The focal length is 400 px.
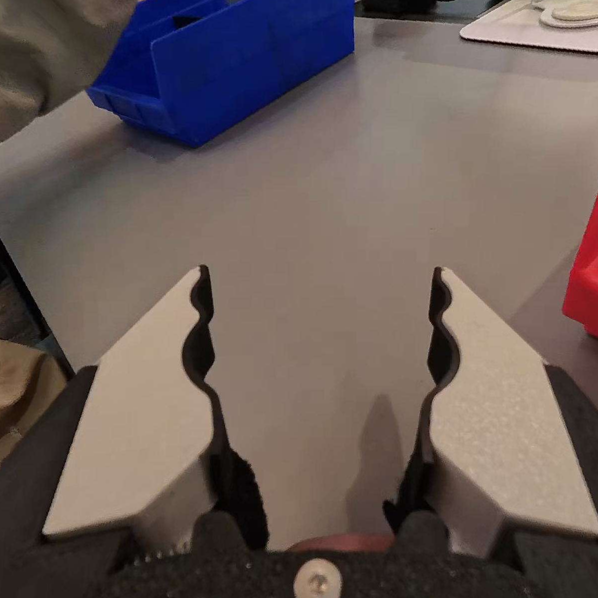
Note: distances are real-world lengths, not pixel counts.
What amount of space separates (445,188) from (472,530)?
274 mm

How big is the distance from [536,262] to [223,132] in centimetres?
35.9

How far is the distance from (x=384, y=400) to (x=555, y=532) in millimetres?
140

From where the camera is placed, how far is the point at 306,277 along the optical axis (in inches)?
10.58

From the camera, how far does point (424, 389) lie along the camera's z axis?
19.4 centimetres

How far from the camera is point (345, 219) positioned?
301 mm

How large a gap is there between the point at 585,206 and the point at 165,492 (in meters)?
0.291

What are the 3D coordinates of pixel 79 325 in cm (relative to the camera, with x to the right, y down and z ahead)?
(-15.1, 1.9, 29.3)

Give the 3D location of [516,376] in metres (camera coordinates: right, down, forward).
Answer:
(0.047, 0.017, 0.082)

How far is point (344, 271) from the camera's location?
263 mm

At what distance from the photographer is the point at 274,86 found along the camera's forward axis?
18.67 inches

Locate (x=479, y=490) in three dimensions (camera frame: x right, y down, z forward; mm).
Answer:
(29, 30, 61)

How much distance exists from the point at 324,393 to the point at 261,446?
4.0 cm

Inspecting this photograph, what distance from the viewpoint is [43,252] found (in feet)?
1.230

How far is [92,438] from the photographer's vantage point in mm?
75

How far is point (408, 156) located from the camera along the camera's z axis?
0.336 meters

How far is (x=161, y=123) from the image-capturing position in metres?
0.431
